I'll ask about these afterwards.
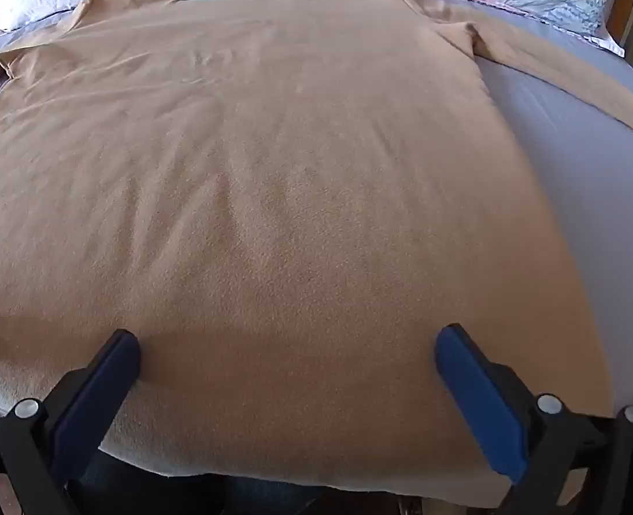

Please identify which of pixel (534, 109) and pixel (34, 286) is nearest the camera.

pixel (34, 286)

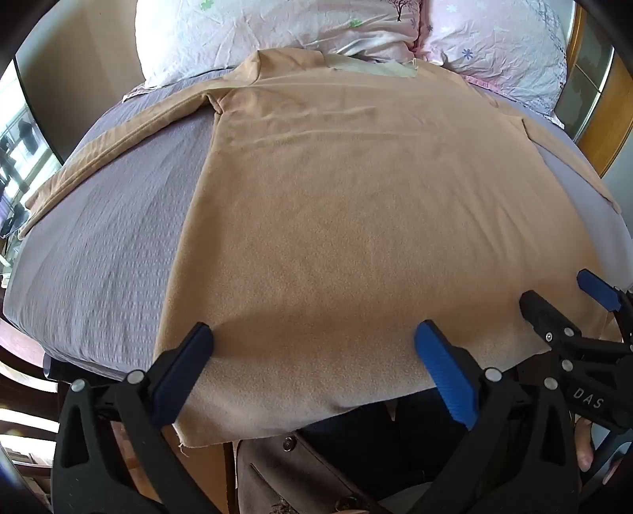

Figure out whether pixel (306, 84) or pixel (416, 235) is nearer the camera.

pixel (416, 235)

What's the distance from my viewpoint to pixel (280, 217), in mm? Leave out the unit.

149

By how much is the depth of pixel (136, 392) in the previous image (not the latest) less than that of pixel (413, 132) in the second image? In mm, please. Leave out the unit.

96

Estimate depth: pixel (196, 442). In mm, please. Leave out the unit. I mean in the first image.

101

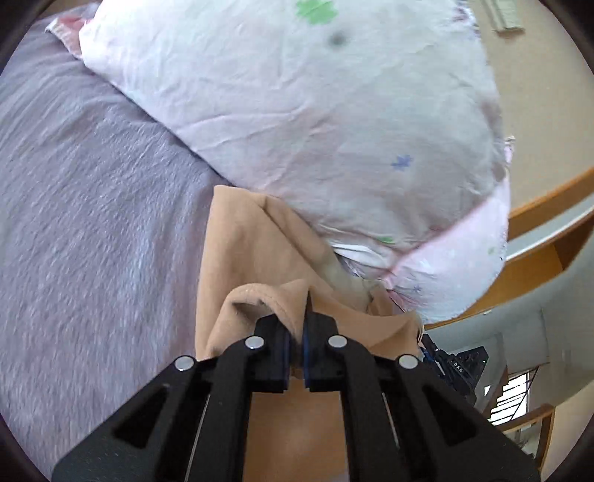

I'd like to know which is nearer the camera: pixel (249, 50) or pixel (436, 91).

pixel (249, 50)

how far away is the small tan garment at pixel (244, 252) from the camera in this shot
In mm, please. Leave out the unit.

147

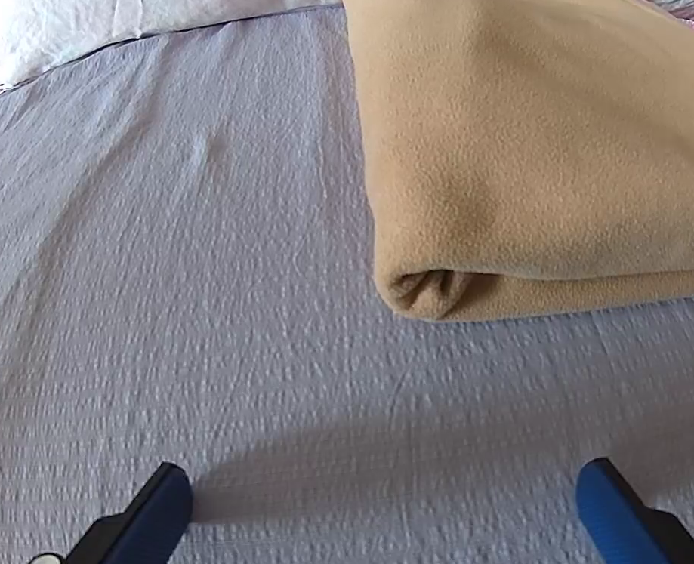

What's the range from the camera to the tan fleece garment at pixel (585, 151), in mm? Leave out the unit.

118

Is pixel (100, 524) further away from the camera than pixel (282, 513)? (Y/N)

N

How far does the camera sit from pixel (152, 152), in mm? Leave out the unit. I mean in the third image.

132

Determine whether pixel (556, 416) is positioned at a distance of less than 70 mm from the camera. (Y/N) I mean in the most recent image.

N

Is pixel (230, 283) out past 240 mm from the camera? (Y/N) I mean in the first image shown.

N

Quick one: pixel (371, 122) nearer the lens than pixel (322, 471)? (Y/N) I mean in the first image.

N

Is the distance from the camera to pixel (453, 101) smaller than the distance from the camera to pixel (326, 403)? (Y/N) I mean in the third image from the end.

N

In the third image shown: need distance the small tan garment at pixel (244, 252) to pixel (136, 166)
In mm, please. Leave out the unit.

97

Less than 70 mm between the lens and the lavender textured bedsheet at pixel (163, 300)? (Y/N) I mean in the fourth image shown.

N

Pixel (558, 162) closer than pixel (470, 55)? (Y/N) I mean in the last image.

Y

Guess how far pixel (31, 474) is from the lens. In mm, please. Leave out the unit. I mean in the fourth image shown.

118

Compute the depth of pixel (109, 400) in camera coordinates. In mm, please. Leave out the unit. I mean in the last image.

132

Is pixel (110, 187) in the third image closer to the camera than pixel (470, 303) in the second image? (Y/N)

Y

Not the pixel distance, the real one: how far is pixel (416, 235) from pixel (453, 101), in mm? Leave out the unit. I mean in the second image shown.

283

